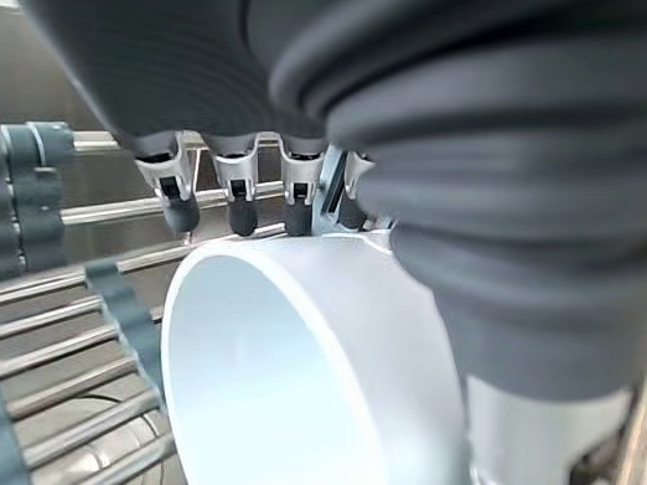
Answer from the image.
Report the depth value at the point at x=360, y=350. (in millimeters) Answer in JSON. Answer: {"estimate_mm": 70}
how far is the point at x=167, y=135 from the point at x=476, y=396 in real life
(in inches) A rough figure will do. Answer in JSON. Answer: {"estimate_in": 4}
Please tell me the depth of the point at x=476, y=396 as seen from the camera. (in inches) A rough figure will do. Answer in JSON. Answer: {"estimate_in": 3}
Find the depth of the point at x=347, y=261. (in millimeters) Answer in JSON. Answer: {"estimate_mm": 93}
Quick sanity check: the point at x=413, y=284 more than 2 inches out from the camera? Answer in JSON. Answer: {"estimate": true}
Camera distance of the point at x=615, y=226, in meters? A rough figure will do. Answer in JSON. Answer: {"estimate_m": 0.05}
